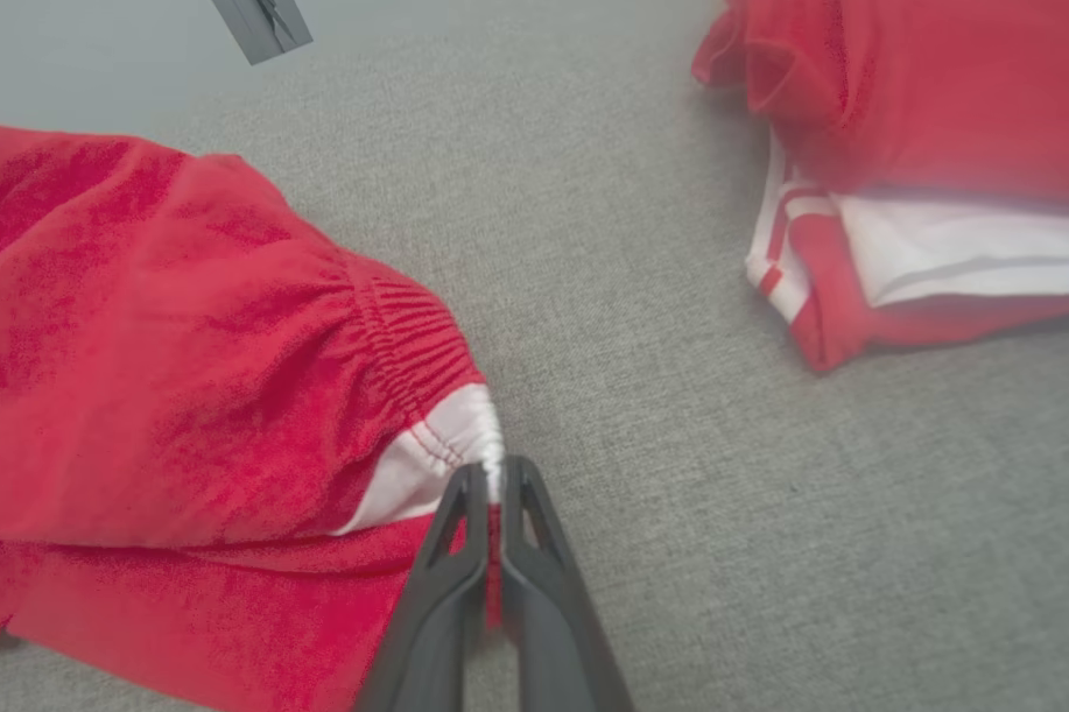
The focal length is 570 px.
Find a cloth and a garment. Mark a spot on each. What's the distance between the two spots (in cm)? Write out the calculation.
Cloth: pixel (902, 270), depth ≈ 11.6 cm
Garment: pixel (115, 410), depth ≈ 10.8 cm
Gap across the image ≈ 15.8 cm
Depth gap = 11.6 − 10.8 = 0.8 cm
Distance = √(gap across the image² + depth gap²) = √(15.8² + 0.8²) = 15.8 cm
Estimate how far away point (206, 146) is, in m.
0.26
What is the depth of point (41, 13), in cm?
50.7
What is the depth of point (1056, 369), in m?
0.12
